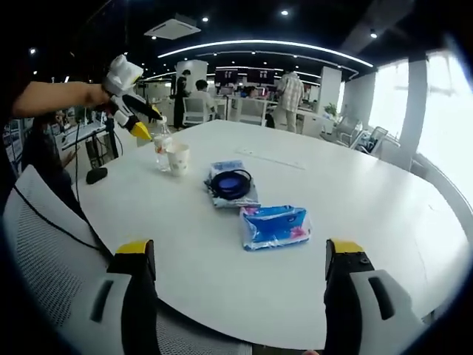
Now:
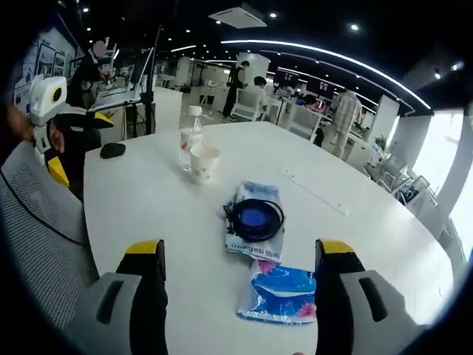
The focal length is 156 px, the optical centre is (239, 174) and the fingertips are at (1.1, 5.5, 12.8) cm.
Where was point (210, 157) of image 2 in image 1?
[183, 150]
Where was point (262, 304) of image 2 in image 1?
[258, 234]
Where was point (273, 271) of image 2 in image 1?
[257, 212]
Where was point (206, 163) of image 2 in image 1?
[181, 156]
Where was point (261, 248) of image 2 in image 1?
[242, 199]
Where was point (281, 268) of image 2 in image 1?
[263, 209]
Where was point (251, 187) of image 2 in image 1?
[220, 166]
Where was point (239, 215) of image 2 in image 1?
[218, 184]
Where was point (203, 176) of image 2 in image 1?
[181, 167]
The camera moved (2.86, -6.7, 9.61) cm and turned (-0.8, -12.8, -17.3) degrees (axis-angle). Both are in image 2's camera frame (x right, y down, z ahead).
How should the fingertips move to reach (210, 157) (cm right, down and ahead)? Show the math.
Match in image 1: (183, 150)
Lens distortion: too large to triangulate
Depth: about 36.7 cm
Right of the camera = (x - centre x) * depth / focal length = (210 - 239) * 36.7 / 156 = -6.8 cm
Down from the camera = (y - centre y) * depth / focal length = (157 - 174) * 36.7 / 156 = -4.0 cm
Offset = (right, down, depth) - fingertips = (-6.8, -4.0, 36.7) - (1.1, 5.5, 12.8) = (-7.9, -9.5, 23.9) cm
Between the fingers? no
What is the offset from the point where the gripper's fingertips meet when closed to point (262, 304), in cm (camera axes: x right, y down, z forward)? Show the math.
Match in image 1: (258, 234)
Lens distortion: too large to triangulate
Depth: about 16.3 cm
Right of the camera: about 3.4 cm
Down from the camera: about 18.5 cm
Offset = (right, down, depth) - fingertips = (3.4, 18.5, 16.3) - (1.1, 5.5, 12.8) = (2.3, 13.0, 3.5) cm
Between the fingers? no
